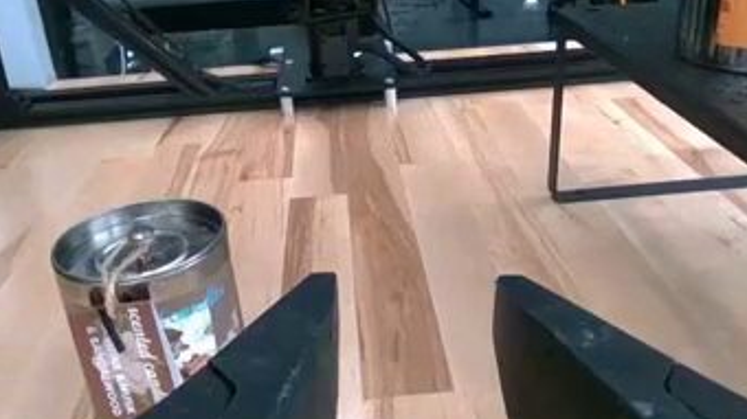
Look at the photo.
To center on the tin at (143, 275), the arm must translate left.
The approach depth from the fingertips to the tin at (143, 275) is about sixteen centimetres.
